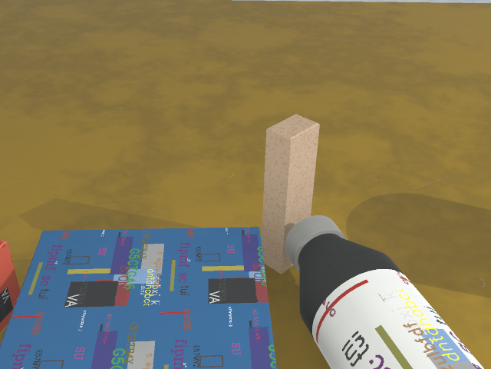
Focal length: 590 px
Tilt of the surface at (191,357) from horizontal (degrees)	0
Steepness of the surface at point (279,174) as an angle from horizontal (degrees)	90
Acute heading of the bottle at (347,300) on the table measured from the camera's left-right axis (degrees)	70
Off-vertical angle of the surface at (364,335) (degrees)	47
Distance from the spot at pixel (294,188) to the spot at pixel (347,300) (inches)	3
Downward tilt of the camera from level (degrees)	33
